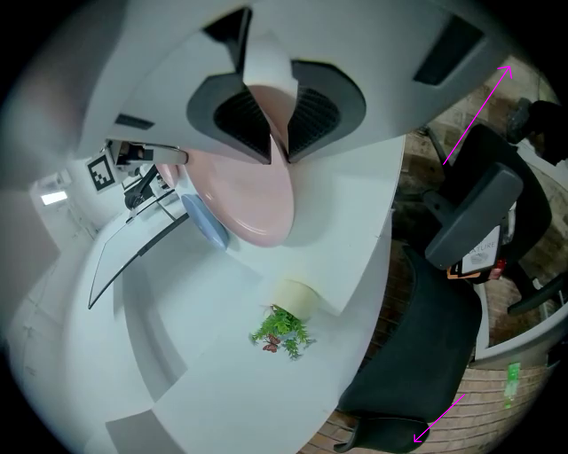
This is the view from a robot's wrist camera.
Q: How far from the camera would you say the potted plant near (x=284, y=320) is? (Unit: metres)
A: 0.265
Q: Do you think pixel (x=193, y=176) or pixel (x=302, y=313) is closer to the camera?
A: pixel (x=193, y=176)
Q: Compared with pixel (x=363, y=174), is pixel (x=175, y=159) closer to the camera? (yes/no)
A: No
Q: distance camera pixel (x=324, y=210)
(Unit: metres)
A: 0.150
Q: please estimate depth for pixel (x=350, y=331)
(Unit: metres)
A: 0.308
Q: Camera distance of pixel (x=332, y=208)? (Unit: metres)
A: 0.141
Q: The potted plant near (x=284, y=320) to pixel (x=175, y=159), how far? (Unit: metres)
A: 0.388
